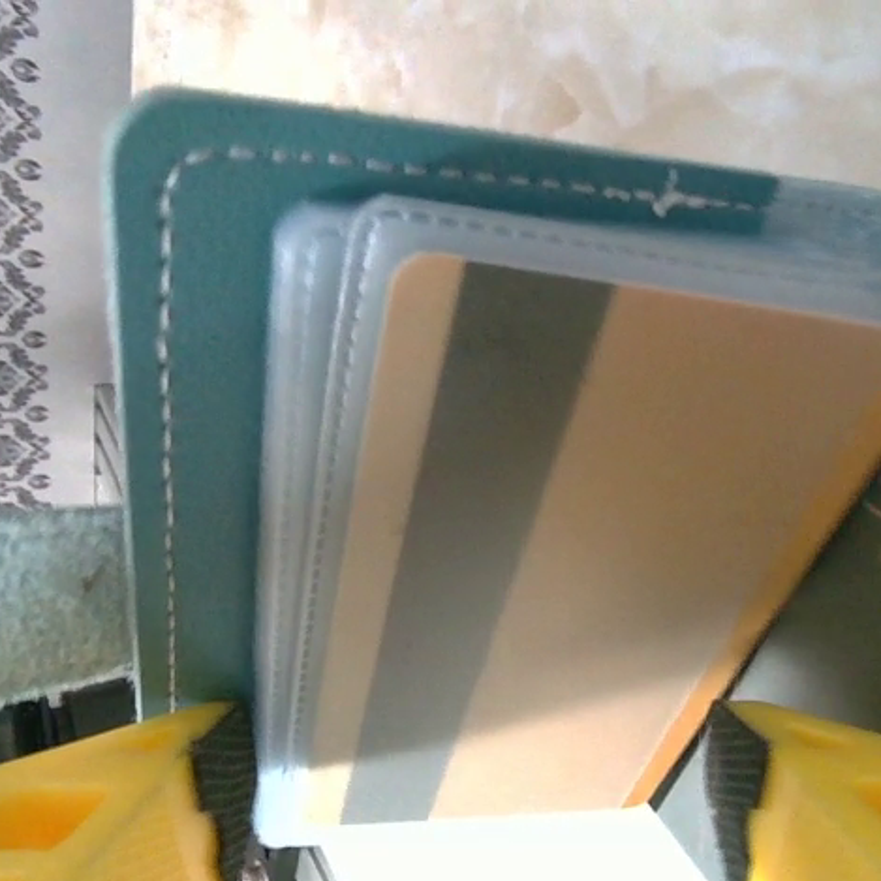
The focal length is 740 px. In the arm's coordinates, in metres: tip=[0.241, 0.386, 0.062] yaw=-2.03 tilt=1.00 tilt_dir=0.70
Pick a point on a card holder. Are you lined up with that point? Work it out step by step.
Card holder: pixel (196, 376)
Where the gripper would land if lowered straight down: (489, 736)
Error right in the picture ≈ 0.001 m
Error up in the picture ≈ 0.045 m
Picture right, in the arm's axes = (cos(yaw), sin(yaw)) = (cos(-2.03), sin(-2.03)) = (-0.443, -0.896)
Picture up, in the arm's axes = (-sin(yaw), cos(yaw)) = (0.896, -0.443)
Move = error right × picture right + error up × picture up = 0.001 × (-0.443, -0.896) + 0.045 × (0.896, -0.443) = (0.040, -0.021) m
New position = tip + move = (0.241, 0.386) + (0.040, -0.021) = (0.281, 0.365) m
Distance to move = √(0.040² + (-0.021)²) = 0.045 m
Lined up (within 0.02 m)? 0.045 ≥ 0.02, so no
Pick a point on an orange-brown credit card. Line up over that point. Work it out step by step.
Orange-brown credit card: pixel (628, 545)
Where the gripper would land if lowered straight down: (489, 736)
Error right in the picture ≈ 0.018 m
Error up in the picture ≈ 0.027 m
Picture right, in the arm's axes = (cos(yaw), sin(yaw)) = (cos(-2.03), sin(-2.03)) = (-0.443, -0.896)
Picture up, in the arm's axes = (-sin(yaw), cos(yaw)) = (0.896, -0.443)
Move = error right × picture right + error up × picture up = 0.018 × (-0.443, -0.896) + 0.027 × (0.896, -0.443) = (0.016, -0.028) m
New position = tip + move = (0.241, 0.386) + (0.016, -0.028) = (0.257, 0.358) m
Distance to move = √(0.016² + (-0.028)²) = 0.032 m
Lined up already (within 0.02 m)? 0.032 ≥ 0.02, so no
